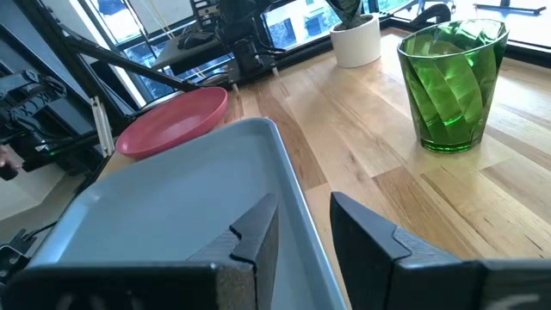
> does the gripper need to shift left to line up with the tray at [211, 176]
yes
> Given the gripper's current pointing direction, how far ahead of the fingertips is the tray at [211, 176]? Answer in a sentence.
Along the tool axis, the tray at [211, 176] sits beyond the tool tip by 283 millimetres.
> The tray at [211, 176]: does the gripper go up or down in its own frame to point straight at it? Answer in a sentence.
For pointing at the tray at [211, 176], the required vertical shift in gripper coordinates is down.
